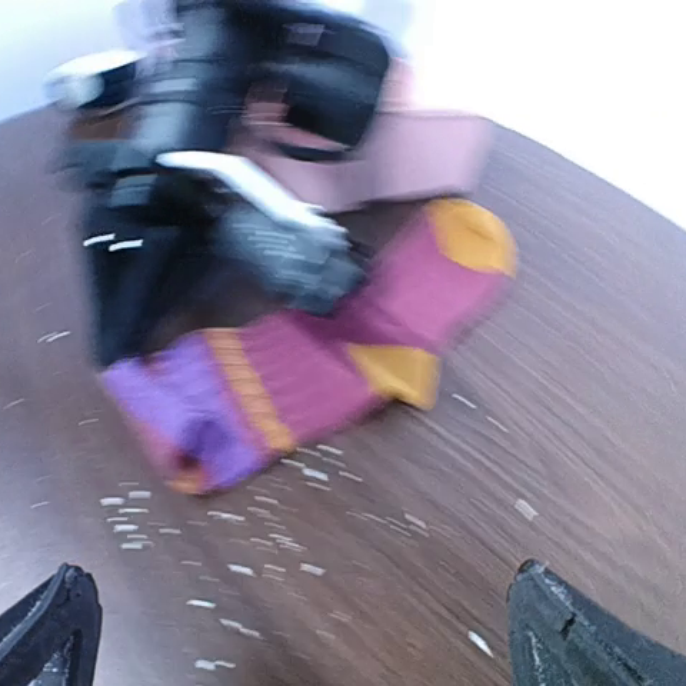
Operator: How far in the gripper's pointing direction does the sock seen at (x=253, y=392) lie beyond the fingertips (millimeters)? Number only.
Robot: 142
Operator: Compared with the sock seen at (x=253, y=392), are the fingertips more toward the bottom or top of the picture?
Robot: bottom
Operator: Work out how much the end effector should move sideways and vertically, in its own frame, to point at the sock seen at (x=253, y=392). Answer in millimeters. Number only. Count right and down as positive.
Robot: -22, 30
